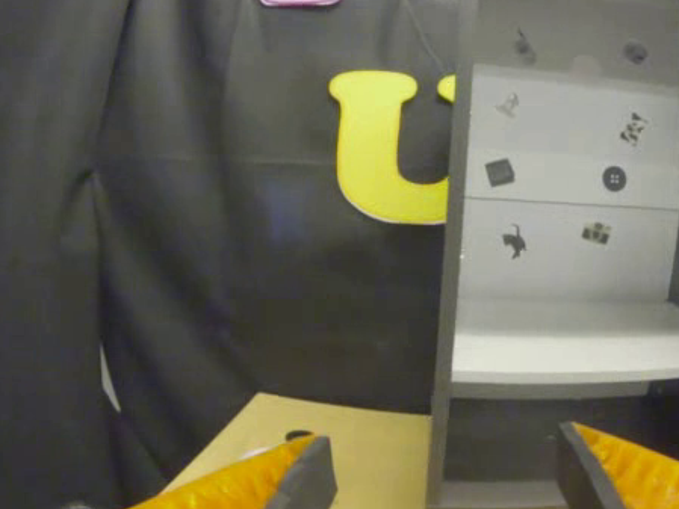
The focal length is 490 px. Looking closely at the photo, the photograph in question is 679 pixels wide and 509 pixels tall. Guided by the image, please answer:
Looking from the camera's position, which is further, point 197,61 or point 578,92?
point 197,61

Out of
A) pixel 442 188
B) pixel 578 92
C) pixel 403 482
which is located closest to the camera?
pixel 578 92

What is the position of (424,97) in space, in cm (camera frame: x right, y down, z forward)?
(15.2, -33.3, 84.7)

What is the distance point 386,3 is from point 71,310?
957 millimetres

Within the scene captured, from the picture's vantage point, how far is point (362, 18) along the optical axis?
0.866m

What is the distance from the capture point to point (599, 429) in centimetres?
61.0

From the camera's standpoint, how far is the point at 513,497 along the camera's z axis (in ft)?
1.621

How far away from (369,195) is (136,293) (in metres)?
0.561

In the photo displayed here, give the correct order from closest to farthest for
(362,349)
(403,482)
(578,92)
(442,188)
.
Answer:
(578,92), (403,482), (442,188), (362,349)

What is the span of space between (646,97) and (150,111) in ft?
3.103

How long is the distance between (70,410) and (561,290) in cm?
99.2

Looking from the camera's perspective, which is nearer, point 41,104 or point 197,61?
point 41,104

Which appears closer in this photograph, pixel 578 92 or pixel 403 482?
pixel 578 92

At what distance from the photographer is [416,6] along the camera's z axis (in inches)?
33.19

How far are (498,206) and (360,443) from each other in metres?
0.555

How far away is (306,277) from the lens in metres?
0.941

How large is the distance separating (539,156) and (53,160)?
0.894 meters

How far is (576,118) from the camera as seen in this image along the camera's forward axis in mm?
633

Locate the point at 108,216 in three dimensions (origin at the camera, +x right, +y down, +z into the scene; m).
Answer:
(-0.510, -0.076, 0.968)

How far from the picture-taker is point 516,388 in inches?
28.58

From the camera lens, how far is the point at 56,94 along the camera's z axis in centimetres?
80.7

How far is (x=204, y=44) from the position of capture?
0.915 m

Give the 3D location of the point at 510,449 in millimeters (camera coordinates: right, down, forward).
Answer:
(221, 319, 598)
